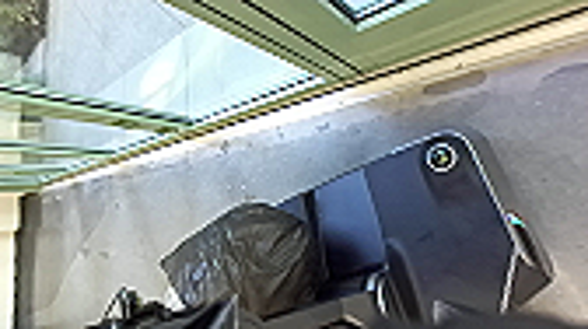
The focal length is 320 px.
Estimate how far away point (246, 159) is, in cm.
138.6
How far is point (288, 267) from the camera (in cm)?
66.6
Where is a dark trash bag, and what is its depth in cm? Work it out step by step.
Pixel: (250, 257)
Edge pixels: (183, 298), (308, 235)
Size in the image = √((308 - 183)² + (298 - 235)²) = 140 px
True size ≈ 28.5 cm
Distance = focal length · true size / size in the image = 320 · 28.5 / 140 = 65.1 cm
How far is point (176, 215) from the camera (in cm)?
171.6
